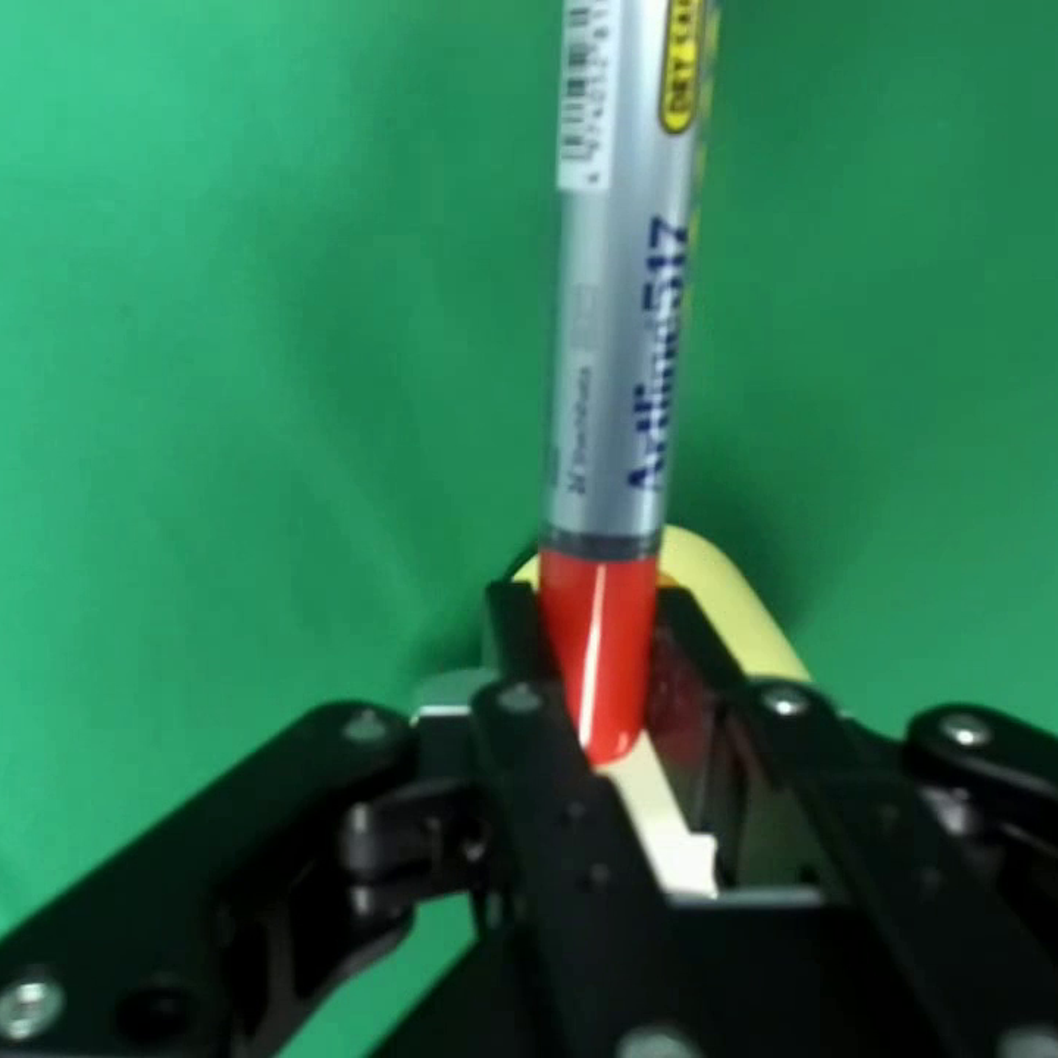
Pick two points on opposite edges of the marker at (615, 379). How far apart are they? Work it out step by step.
Real size: about 1.6 cm
Endpoints: (553, 377), (675, 382)
Size in the image = sqrt((675 - 553)^2 + (382 - 377)^2) = 122 px
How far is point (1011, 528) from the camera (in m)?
0.346
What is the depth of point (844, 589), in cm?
35.3
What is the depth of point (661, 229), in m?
0.131
